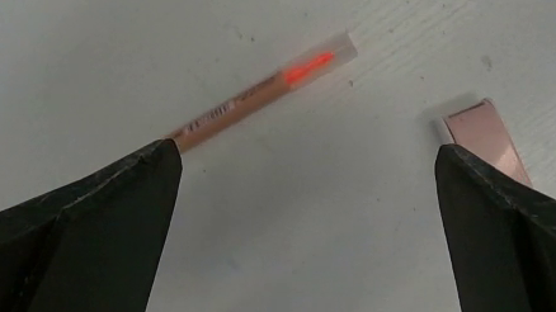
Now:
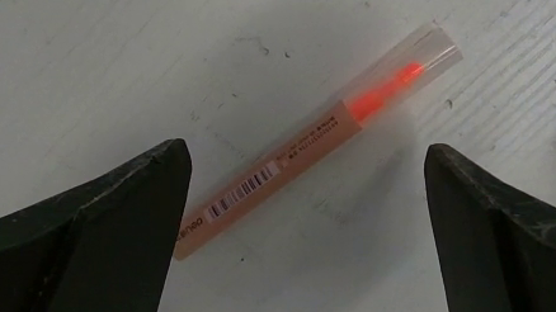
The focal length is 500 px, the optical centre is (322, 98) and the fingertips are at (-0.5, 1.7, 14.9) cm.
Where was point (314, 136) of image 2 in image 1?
[260, 89]
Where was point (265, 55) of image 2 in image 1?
[239, 37]
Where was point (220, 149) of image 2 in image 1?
[203, 94]
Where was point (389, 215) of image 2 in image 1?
[304, 151]
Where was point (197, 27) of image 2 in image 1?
[201, 16]
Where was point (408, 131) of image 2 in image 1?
[323, 96]
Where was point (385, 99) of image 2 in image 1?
[308, 73]
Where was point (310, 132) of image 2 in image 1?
[258, 87]
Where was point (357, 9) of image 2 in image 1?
[299, 16]
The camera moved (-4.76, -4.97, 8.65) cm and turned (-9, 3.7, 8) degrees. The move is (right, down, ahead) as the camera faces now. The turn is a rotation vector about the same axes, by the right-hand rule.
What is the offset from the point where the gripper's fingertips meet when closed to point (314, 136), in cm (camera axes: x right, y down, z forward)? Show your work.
In image 1: (260, 89)
Lens distortion: small
With the camera's turn undone = (260, 89) rotated by (9, -3.7, -8) degrees = (220, 21)
Shift in y = 21 − 136 = -115 px
Pixels from centre = 21 − 98 = -77 px
Depth = (focal length × move down − pixels from centre × move ahead) / shift = (500 × (-4.97) − (-77) × 8.65) / (-115) = (-2485 − (-666.05)) / (-115) = -1818.95 / (-115) = 15.8 cm
Right of the camera = (x − centre x) × depth / focal length = (314 − 322) × 15.8 / 500 = -0.3 cm
Down from the camera = (y − centre y) × depth / focal length = (136 − 98) × 15.8 / 500 = 1.2 cm
Offset = (right, down, depth) − fingertips = (-0.3, 1.2, 15.8) − (-0.5, 1.7, 14.9) = (0.2, -0.5, 0.9) cm
Between the fingers? maybe
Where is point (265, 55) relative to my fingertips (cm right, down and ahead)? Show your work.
In image 1: (239, 37)
Lens distortion: small
With the camera's turn undone = (239, 37) rotated by (9, -3.7, -8) degrees = (189, -31)
Shift in y = -31 − 55 = -86 px
Pixels from centre = -31 − 98 = -129 px
Depth = (focal length × move down − pixels from centre × move ahead) / shift = (500 × (-4.97) − (-129) × 8.65) / (-86) = (-2485 − (-1115.85)) / (-86) = -1369.15 / (-86) = 15.9 cm
Right of the camera = (x − centre x) × depth / focal length = (265 − 322) × 15.9 / 500 = -1.8 cm
Down from the camera = (y − centre y) × depth / focal length = (55 − 98) × 15.9 / 500 = -1.4 cm
Offset = (right, down, depth) − fingertips = (-1.8, -1.4, 15.9) − (-0.5, 1.7, 14.9) = (-1.3, -3.1, 1.0) cm
Between the fingers? no
